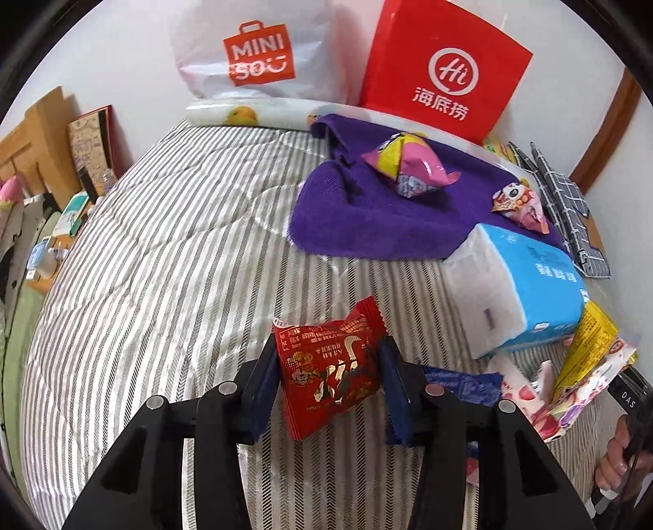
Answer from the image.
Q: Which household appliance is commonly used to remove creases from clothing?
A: An iron
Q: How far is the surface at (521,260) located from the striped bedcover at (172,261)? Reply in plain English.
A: roughly 0.246 meters
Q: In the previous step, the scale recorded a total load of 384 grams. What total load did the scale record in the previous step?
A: The scale recorded a total load of 384 grams.
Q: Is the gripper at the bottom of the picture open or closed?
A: The gripper's jaws are open.
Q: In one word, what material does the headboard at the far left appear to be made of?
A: Wood
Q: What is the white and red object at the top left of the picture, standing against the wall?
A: A Miniso shopping bag
